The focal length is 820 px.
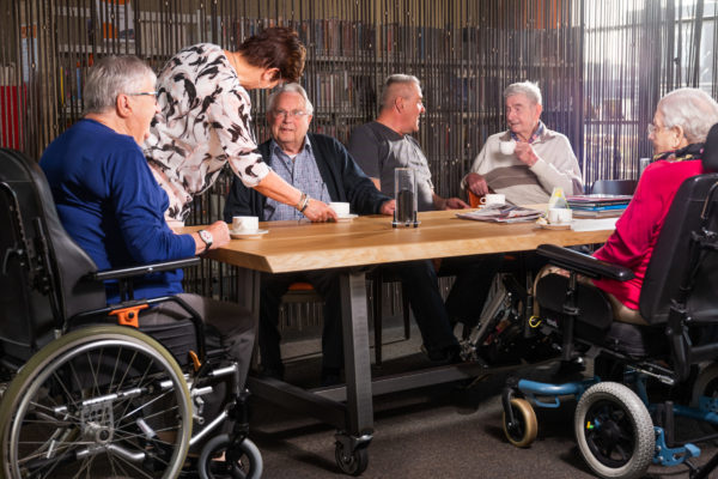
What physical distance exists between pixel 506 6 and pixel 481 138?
31.8 inches

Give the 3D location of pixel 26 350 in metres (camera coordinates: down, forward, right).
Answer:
(0.28, 2.03, -0.83)

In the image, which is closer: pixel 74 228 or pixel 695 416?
pixel 74 228

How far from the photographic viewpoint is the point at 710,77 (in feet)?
18.4

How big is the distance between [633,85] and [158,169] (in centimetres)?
344

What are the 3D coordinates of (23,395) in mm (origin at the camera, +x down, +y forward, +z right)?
(339, 1768, -728)

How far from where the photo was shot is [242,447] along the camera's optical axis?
2.23m

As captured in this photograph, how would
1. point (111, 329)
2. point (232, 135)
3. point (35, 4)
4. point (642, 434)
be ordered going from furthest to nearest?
point (35, 4)
point (232, 135)
point (642, 434)
point (111, 329)

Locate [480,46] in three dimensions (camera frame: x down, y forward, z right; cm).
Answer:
(-115, 486, 72)

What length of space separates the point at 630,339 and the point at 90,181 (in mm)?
1573

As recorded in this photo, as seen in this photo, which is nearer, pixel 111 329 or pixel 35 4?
pixel 111 329

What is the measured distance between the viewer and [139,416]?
2.10 meters

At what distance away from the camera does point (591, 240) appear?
2.76 metres

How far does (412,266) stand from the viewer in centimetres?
338

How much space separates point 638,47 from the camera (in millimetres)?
5184

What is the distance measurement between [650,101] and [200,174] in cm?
341

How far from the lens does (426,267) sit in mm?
3404

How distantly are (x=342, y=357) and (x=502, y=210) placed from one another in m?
0.86

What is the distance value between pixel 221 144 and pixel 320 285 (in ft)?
2.51

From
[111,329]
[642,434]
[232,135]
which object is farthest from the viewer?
[232,135]

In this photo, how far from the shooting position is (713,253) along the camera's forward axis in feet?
7.39

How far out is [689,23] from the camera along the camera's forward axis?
532 centimetres
